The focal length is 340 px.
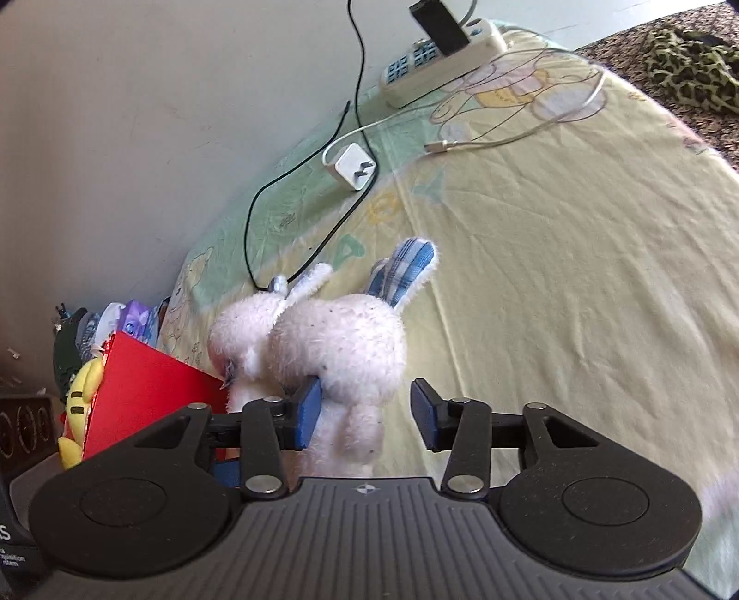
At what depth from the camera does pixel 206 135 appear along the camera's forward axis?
523 mm

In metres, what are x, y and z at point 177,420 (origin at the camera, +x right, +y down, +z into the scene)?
(-0.051, 0.032, 0.078)

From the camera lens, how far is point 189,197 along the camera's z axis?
2.039ft

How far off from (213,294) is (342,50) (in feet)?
1.397

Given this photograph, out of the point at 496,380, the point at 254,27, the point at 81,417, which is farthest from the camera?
the point at 254,27

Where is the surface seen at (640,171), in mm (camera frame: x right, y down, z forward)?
(166, -79, 150)

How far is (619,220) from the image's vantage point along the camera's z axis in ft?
0.497

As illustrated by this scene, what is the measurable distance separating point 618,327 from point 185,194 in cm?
72.3

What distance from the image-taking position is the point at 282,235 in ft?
1.340

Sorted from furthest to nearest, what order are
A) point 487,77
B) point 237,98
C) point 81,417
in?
point 237,98, point 487,77, point 81,417

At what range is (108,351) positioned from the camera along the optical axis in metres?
0.221

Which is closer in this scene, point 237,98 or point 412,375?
point 412,375

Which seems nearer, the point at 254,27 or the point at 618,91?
the point at 618,91

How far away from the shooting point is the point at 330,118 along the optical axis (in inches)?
20.69

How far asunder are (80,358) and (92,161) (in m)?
0.499

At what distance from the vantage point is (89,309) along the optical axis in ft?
2.817

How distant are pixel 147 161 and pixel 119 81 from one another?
18.1 centimetres

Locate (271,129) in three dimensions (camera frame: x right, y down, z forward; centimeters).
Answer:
(-16.7, -29.9, 53.6)

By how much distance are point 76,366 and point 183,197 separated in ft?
1.757

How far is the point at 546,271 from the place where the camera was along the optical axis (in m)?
0.171

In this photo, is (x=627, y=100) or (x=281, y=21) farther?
(x=281, y=21)

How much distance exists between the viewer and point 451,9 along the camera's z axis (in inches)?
14.87

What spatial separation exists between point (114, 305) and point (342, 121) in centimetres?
72.8
